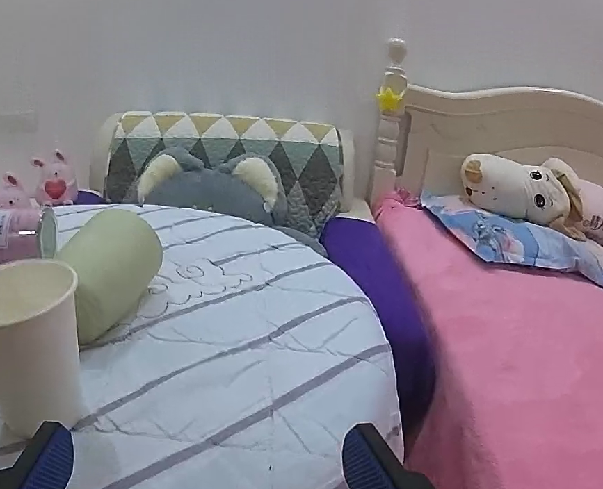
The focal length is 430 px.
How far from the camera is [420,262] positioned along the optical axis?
924 mm

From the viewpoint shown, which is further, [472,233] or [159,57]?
[159,57]

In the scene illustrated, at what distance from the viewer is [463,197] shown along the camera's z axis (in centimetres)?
120.4

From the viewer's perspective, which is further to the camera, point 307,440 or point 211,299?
point 211,299

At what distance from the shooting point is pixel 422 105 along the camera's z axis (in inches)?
48.41

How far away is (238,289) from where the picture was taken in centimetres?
38.6

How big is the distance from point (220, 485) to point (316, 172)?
40.33 inches

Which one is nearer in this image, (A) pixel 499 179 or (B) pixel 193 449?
(B) pixel 193 449

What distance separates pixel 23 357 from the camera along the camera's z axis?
0.533ft

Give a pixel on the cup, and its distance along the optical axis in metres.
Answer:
(26, 346), 0.162 metres

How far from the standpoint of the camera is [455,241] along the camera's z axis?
1.07 m

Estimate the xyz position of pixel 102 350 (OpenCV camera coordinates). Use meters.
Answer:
(-0.139, 0.073, 0.273)

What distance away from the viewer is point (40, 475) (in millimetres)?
74

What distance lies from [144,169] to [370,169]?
68.4 cm

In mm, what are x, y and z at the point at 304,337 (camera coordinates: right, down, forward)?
(3, 70, 325)

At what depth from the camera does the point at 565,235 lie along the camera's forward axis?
105.0 centimetres

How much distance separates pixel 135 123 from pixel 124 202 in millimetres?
254

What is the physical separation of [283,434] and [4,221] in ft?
1.07
